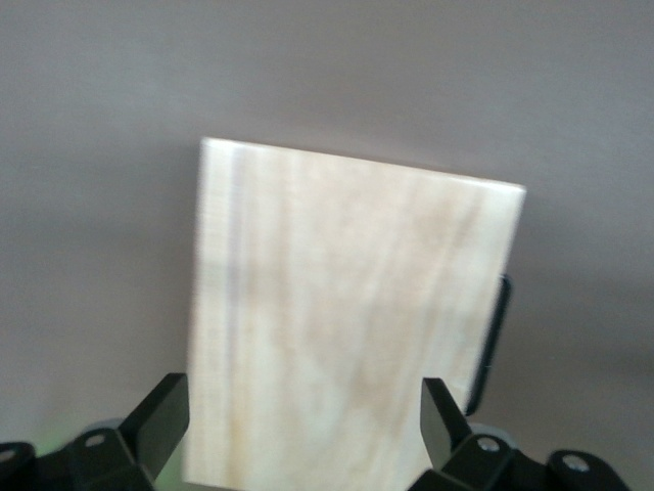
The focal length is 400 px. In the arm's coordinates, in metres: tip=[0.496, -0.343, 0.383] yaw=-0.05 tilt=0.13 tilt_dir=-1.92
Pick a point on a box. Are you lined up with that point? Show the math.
Box: pixel (347, 327)
Going straight down, the gripper lands at: (326, 277)
Gap right in the picture ≈ 0.017 m
Gap up in the picture ≈ -0.047 m
Picture right, in the arm's axes = (cos(yaw), sin(yaw)) = (cos(-0.05), sin(-0.05)) = (0.999, -0.050)
Picture up, in the arm's axes = (-sin(yaw), cos(yaw)) = (0.050, 0.999)
Move = gap right × picture right + gap up × picture up = 0.017 × (0.999, -0.050) + (-0.047) × (0.050, 0.999) = (0.015, -0.048) m
New position = tip + move = (0.496, -0.343) + (0.015, -0.048) = (0.511, -0.391) m
Length of the move = √(0.015² + (-0.048)²) = 0.050 m
Lined up (within 0.02 m)? 0.050 ≥ 0.02, so no
